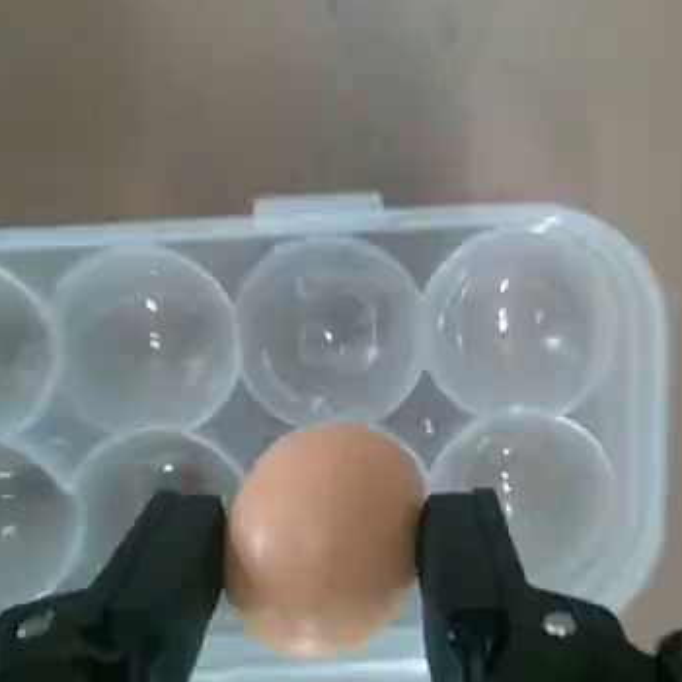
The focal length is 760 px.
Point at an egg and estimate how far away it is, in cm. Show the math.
Position in the image: (326, 509)
Opposite edges: (308, 656), (336, 424)
Size in pixels = sqrt((336 - 308)^2 + (656 - 424)^2) = 234 px
Physical size ≈ 3.9 cm
Depth = focal length * physical size / size in pixels = 760 * 3.9 / 234 = 12.7 cm
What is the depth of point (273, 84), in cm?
20.9
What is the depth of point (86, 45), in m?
0.208
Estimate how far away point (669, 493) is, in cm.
22.2
